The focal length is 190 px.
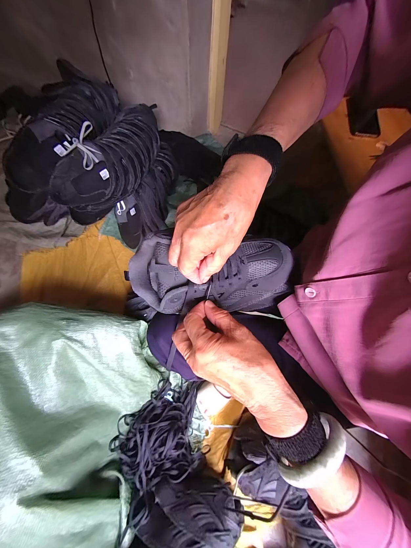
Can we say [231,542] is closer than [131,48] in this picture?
Yes

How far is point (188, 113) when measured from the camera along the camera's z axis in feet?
3.083

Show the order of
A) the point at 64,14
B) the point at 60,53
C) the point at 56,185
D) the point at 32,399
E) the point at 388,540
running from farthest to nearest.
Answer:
the point at 60,53
the point at 64,14
the point at 56,185
the point at 32,399
the point at 388,540

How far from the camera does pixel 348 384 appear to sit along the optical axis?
214 millimetres

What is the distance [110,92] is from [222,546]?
4.400ft

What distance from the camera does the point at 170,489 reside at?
19.76 inches

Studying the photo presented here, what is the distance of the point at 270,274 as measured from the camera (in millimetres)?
283

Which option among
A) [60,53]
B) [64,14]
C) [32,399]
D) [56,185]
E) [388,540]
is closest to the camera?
[388,540]

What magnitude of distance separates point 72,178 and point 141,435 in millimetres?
820

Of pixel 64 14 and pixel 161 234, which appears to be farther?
pixel 64 14

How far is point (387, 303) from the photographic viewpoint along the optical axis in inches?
7.38

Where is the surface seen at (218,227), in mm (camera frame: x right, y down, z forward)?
(13, -47, 193)

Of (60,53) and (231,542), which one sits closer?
(231,542)

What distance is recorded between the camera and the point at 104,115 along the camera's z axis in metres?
0.676

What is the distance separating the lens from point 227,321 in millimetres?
227

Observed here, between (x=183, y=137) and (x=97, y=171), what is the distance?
1.871 feet

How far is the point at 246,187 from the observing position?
18.9 centimetres

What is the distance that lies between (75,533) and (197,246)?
2.198ft

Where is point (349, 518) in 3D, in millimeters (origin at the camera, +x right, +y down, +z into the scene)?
(118, 200, 157)

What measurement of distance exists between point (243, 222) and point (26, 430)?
0.563 m

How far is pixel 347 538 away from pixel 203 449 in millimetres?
540

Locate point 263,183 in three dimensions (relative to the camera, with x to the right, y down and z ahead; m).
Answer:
(0.059, -0.092, 0.194)

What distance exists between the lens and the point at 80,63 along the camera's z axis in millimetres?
963
